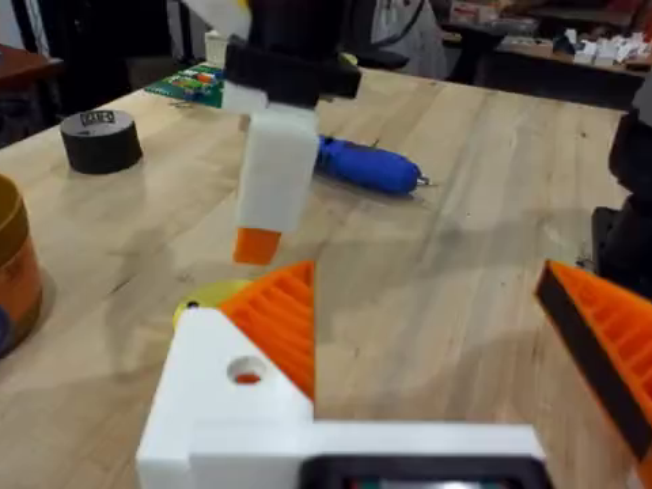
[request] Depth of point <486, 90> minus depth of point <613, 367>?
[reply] 29.8 inches.
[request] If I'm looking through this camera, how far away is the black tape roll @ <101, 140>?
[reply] 22.2 inches.
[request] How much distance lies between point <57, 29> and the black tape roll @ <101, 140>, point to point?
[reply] 77.1 inches.
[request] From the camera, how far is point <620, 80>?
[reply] 65.0 inches.
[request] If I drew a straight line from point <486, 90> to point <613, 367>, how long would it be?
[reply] 33.3 inches.
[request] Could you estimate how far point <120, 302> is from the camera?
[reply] 16.0 inches.
